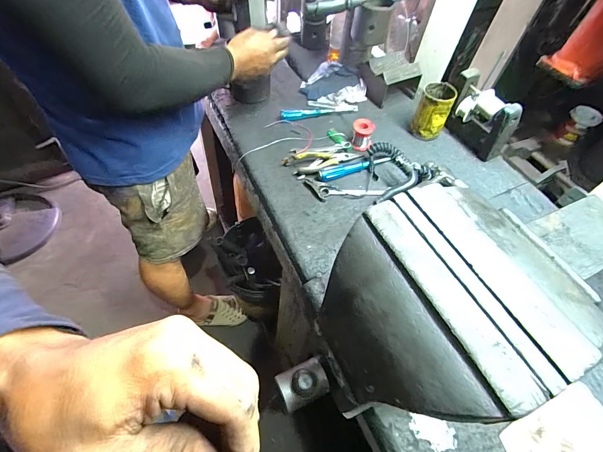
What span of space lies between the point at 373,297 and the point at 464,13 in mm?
976

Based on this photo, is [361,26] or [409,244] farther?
[361,26]

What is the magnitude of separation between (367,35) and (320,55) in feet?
1.067

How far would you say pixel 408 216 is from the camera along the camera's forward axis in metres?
0.302

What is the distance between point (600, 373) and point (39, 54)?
0.975 metres

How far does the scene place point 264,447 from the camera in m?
1.116

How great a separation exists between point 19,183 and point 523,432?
2.104 m

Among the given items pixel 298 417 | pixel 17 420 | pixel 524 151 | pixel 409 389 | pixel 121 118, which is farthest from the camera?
pixel 298 417

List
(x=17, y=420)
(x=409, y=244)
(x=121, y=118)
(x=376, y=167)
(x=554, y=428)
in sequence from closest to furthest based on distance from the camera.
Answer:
(x=17, y=420) → (x=409, y=244) → (x=554, y=428) → (x=121, y=118) → (x=376, y=167)

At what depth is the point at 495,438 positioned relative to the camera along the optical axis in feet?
1.417

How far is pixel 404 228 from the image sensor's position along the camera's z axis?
0.293m

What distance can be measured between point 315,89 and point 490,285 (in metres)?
0.763

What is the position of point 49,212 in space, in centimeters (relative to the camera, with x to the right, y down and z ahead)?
(-128.6, -7.1, 160.5)

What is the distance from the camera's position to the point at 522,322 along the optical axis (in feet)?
0.807

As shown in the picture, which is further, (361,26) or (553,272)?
(361,26)

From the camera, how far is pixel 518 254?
298 millimetres

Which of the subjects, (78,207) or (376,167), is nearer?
(376,167)

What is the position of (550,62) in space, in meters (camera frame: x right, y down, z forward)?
(0.646, -0.426, 0.815)

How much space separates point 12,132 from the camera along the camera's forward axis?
144.2 centimetres

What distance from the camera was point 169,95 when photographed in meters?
0.522

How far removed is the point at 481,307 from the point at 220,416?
0.212 meters

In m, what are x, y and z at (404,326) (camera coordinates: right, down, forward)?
(0.085, 0.083, 0.259)

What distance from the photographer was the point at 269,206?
0.661 meters
